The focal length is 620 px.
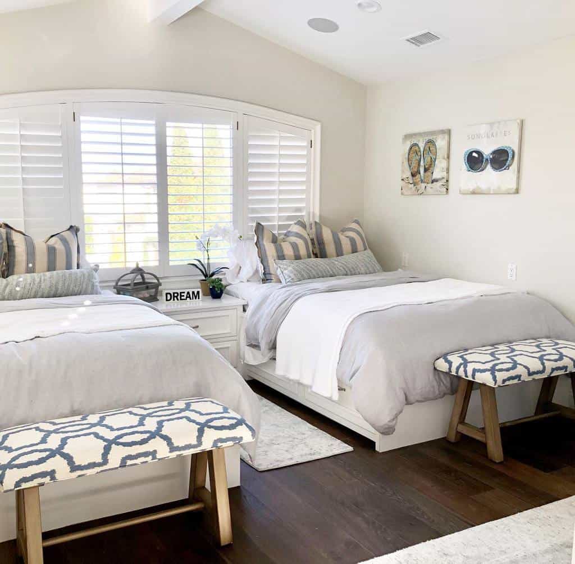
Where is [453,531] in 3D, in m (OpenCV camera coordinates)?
(0.63, 0.94, 2.33)

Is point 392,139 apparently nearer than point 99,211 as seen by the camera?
No

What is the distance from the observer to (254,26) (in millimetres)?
4363

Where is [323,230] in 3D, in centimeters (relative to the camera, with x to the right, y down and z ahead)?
(27, -38, 457)

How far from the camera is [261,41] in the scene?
4527mm

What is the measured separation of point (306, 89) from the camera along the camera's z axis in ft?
15.7

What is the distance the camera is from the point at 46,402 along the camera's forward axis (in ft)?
7.23

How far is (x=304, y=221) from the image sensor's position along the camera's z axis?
4.76m

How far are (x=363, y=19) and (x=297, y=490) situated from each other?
2838 millimetres

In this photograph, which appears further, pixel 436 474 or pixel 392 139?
pixel 392 139

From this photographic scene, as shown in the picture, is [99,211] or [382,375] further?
[99,211]

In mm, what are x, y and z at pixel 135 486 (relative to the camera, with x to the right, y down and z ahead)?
(-605, 813, 2459)

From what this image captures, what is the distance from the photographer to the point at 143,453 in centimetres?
191

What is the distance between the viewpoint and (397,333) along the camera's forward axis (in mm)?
3033

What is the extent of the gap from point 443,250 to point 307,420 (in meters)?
1.72

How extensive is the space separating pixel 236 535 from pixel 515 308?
2.03 metres

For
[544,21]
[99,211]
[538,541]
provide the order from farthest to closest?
[99,211], [544,21], [538,541]

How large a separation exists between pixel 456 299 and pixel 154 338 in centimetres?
179

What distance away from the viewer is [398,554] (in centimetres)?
217

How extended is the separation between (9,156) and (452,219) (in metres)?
2.96

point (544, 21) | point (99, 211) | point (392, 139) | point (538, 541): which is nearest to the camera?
point (538, 541)

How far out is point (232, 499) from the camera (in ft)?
8.47

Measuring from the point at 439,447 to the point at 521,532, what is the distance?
0.82 m
